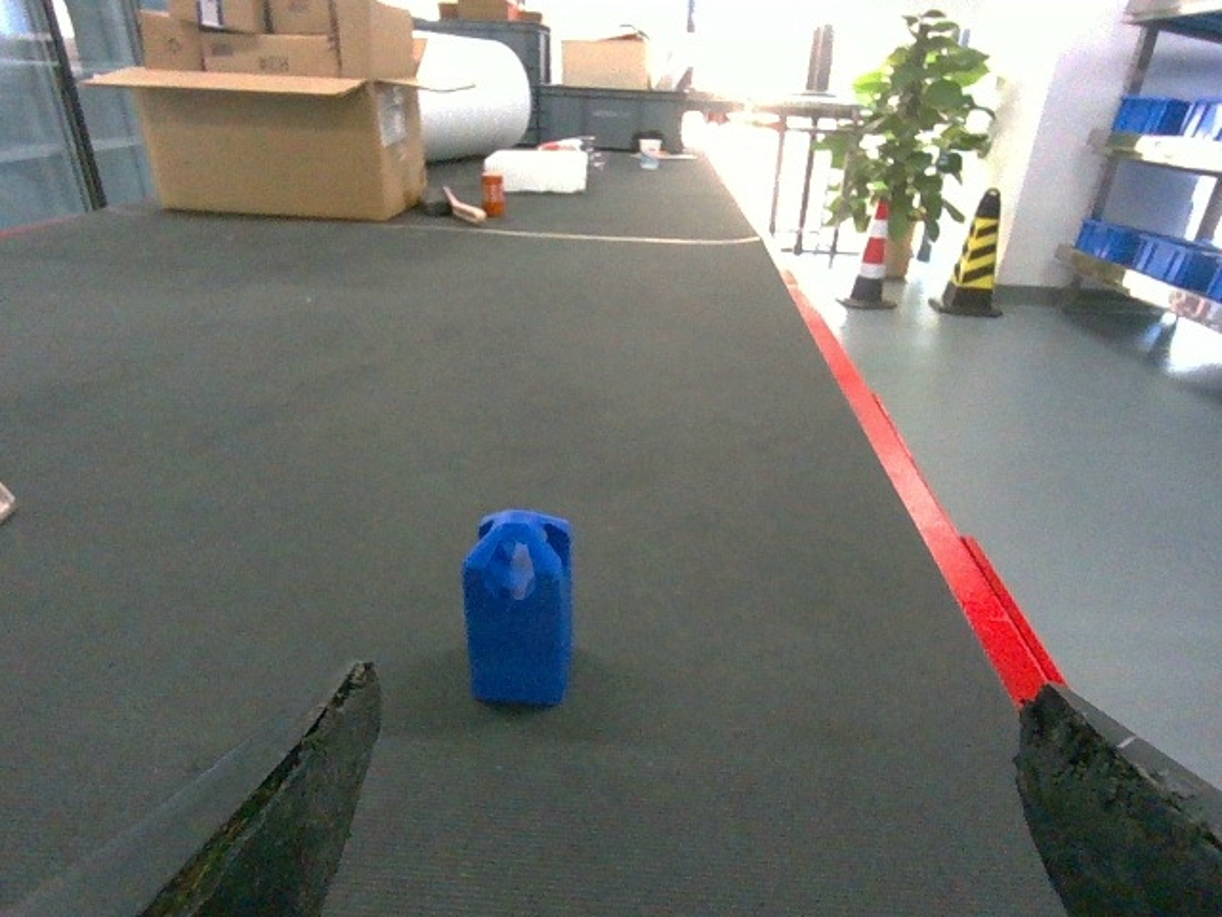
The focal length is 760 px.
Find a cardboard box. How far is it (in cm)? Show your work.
Location: (172, 39)
Opposite edges: (142, 41), (199, 41)
Apparent size = 199 - 142 = 57 px
Physical size ≈ 9.7 cm
Depth = focal length * physical size / apparent size = 760 * 9.7 / 57 = 129.3 cm
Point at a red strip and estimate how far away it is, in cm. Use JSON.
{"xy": [1007, 639], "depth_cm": 44.1}
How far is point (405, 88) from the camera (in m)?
1.516
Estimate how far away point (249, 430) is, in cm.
65.0
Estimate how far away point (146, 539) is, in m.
0.496
